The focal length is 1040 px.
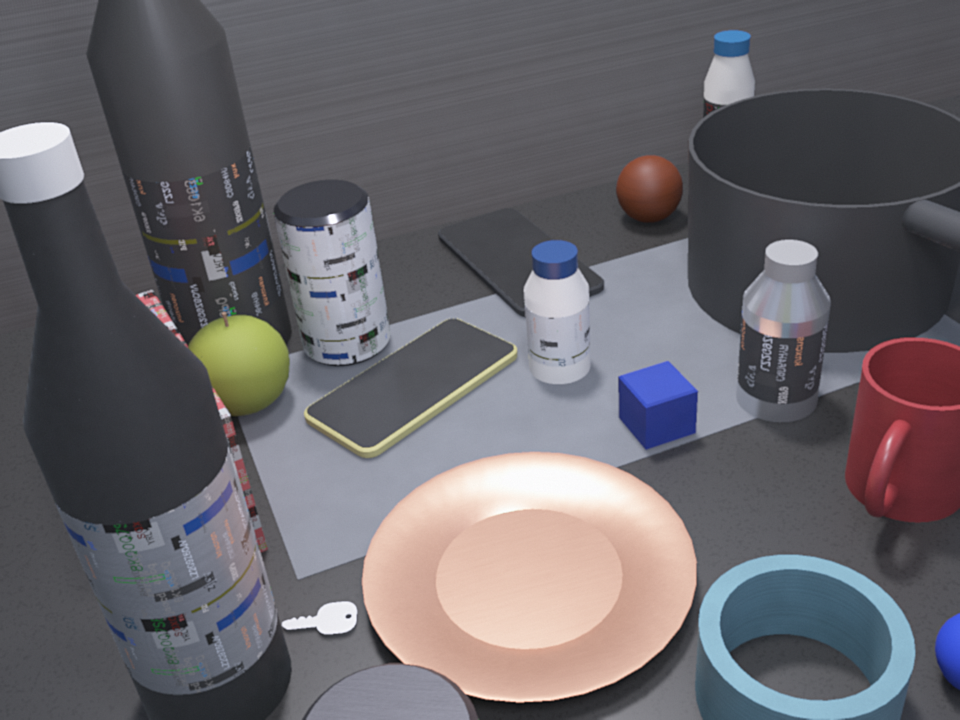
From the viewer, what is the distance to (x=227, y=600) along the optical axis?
1.540 feet

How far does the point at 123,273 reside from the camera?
1129 mm

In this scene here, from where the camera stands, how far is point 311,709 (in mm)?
481

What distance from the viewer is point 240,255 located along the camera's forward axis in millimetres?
723

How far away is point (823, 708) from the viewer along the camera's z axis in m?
0.44

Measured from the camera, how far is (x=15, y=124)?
3.314 ft

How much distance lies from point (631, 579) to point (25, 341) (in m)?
0.53

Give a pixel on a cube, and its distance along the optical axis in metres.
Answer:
(657, 404), 0.640 metres

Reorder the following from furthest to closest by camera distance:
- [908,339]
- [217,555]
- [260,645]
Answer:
[908,339] > [260,645] > [217,555]

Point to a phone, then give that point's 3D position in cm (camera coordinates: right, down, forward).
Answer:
[409, 387], at (-4.9, 1.9, 72.1)

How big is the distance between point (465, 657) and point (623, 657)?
0.08 meters

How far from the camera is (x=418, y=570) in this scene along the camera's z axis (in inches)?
22.86

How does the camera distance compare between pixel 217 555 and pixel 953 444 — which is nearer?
pixel 217 555

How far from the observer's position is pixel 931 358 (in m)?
0.60

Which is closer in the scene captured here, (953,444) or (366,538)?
(953,444)

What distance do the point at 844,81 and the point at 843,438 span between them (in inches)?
32.80

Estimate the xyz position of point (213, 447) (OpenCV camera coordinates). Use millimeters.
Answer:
(-112, 37, 438)

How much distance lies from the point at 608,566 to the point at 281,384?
26.4cm

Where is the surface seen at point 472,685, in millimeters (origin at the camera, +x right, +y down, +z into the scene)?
(-4, 159, 508)
